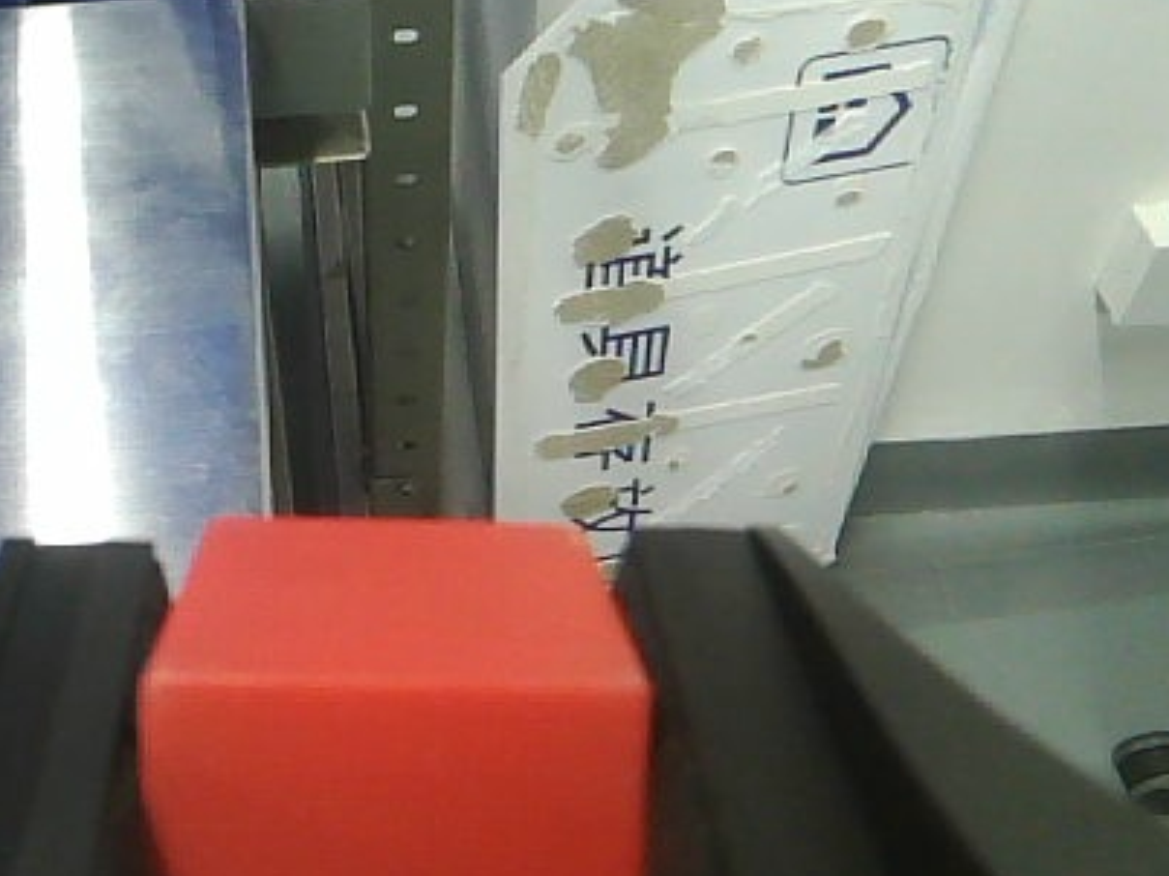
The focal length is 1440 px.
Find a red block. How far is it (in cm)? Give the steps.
Pixel: (398, 712)
Edge pixels: (143, 752), (648, 752)
Size in the image = 648 - 143 = 505 px
Real size ~ 3.1 cm
Distance = focal length * real size / size in the image = 1440 * 3.1 / 505 = 8.8 cm
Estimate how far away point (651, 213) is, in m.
0.884
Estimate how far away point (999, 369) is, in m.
1.108
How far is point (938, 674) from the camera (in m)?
0.086
